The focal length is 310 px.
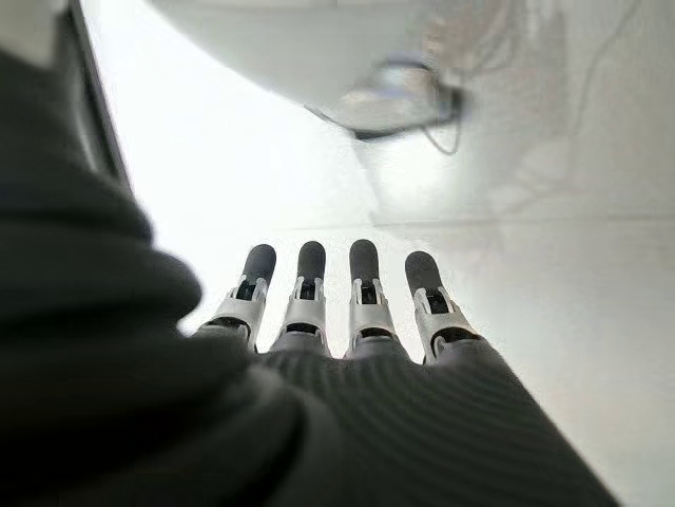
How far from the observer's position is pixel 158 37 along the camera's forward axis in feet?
1.759

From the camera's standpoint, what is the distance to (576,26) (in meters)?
0.220

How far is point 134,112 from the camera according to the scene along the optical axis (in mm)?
575

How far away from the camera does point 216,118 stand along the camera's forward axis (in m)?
0.541

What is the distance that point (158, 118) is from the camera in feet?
1.872

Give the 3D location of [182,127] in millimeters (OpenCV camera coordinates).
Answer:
(-230, -230, 565)

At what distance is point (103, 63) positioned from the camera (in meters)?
0.559

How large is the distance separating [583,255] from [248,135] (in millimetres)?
471

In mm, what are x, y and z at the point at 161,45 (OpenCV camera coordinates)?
(-257, -360, 539)

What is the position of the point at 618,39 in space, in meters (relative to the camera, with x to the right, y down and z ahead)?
(0.208, -0.146, 0.205)

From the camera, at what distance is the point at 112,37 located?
1.787ft

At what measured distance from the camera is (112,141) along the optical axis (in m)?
0.608

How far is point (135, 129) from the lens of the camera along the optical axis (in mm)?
583
